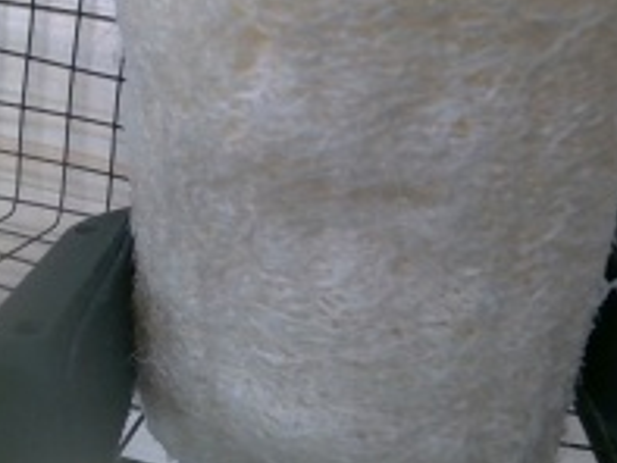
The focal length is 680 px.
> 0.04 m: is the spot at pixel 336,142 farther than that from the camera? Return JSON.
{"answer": true}
